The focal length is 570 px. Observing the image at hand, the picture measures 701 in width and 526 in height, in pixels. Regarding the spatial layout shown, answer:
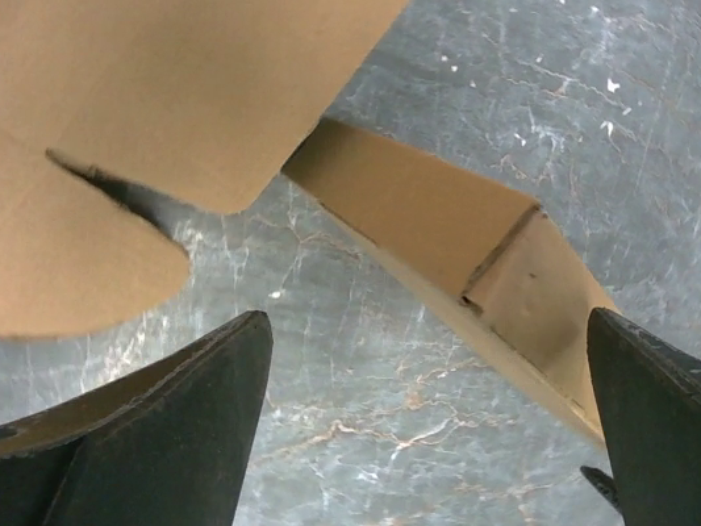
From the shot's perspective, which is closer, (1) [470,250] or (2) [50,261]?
(1) [470,250]

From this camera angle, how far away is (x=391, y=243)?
155 millimetres

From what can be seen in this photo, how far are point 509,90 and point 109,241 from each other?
0.197 meters

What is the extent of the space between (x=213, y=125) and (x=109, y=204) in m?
0.040

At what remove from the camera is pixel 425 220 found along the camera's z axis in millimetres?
150

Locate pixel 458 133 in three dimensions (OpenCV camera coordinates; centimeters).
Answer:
(5.3, -6.3, 27.3)

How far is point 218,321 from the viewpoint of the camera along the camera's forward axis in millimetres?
245

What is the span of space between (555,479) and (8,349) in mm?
350

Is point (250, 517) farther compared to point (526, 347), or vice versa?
point (250, 517)

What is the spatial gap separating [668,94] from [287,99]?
277 millimetres

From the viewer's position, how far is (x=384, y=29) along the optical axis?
19.3 centimetres

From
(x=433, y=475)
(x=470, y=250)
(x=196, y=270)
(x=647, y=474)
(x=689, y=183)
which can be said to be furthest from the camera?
(x=689, y=183)

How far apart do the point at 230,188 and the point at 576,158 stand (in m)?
0.212

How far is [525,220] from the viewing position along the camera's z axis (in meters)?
0.131

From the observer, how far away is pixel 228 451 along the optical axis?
12.5 centimetres

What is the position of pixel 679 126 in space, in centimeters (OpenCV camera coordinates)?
(22.3, -9.3, 35.6)

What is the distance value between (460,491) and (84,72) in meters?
0.303

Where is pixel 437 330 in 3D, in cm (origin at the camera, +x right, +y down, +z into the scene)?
(4.7, 3.6, 30.3)

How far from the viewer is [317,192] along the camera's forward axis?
19.4 cm

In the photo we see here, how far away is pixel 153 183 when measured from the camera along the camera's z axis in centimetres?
19.1

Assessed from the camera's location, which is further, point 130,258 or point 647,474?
point 130,258

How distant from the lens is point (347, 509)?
30.9cm

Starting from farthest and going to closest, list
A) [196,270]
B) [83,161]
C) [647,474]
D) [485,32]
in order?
[485,32] > [196,270] > [83,161] > [647,474]
